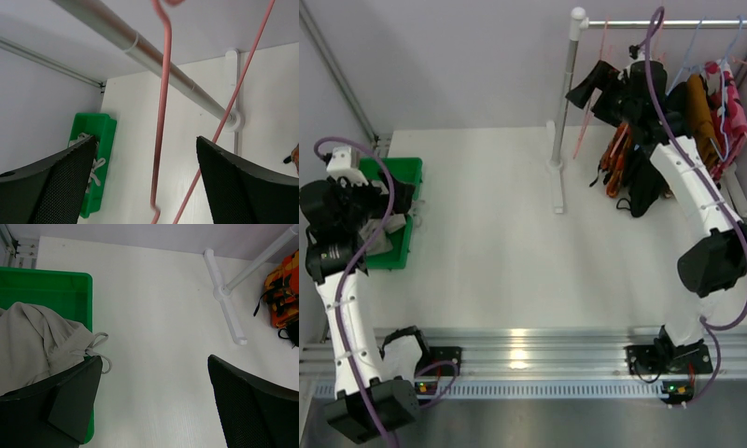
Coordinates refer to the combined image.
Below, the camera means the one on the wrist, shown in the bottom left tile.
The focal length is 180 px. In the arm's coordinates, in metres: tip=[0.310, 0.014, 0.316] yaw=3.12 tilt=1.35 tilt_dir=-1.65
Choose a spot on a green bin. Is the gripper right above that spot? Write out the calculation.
Green bin: at (46, 284)
Spot straight below the gripper: (122, 403)
Gap right in the picture ≈ -0.210 m
Gap up in the picture ≈ 0.262 m
Picture right, in the arm's axes = (cos(yaw), sin(yaw)) = (cos(3.12), sin(3.12)) = (-1.000, 0.022)
Picture up, in the arm's axes = (-sin(yaw), cos(yaw)) = (-0.022, -1.000)
Move = gap right * picture right + gap up * picture up = -0.210 * (-1.000, 0.022) + 0.262 * (-0.022, -1.000) = (0.204, -0.267) m
Target = tip + move = (0.310, 0.014) + (0.204, -0.267) = (0.514, -0.253) m
Distance to move = sqrt(0.204^2 + (-0.267)^2) = 0.336 m
Lined up (within 0.02 m)? 0.336 >= 0.02, so no
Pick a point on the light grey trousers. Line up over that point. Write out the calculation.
Light grey trousers: at (37, 340)
Spot straight below the gripper: (122, 403)
Gap right in the picture ≈ -0.165 m
Gap up in the picture ≈ 0.085 m
Picture right, in the arm's axes = (cos(yaw), sin(yaw)) = (cos(3.12), sin(3.12)) = (-1.000, 0.022)
Picture up, in the arm's axes = (-sin(yaw), cos(yaw)) = (-0.022, -1.000)
Move = gap right * picture right + gap up * picture up = -0.165 * (-1.000, 0.022) + 0.085 * (-0.022, -1.000) = (0.163, -0.089) m
Target = tip + move = (0.310, 0.014) + (0.163, -0.089) = (0.473, -0.075) m
Distance to move = sqrt(0.163^2 + (-0.089)^2) = 0.186 m
Lined up before the move (within 0.02 m)? 0.186 >= 0.02, so no
